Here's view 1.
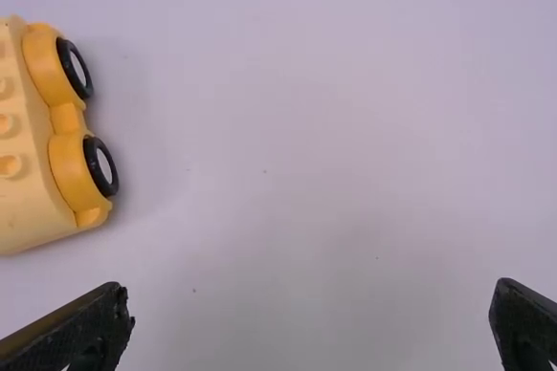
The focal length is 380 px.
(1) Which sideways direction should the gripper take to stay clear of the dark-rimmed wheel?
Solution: right
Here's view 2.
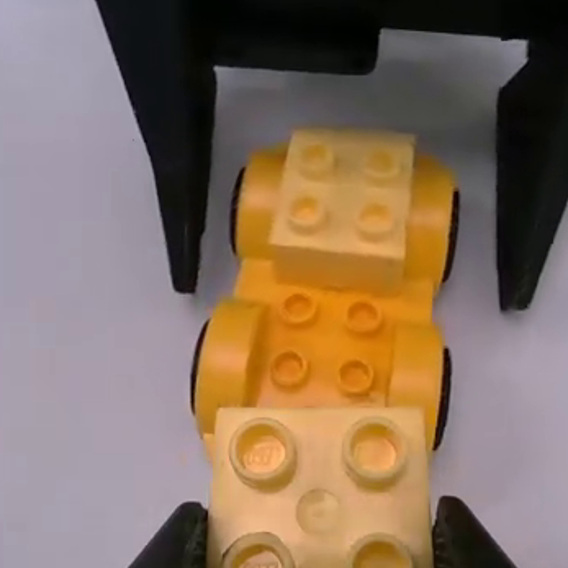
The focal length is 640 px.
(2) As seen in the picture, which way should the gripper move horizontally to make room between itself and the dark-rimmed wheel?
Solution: left
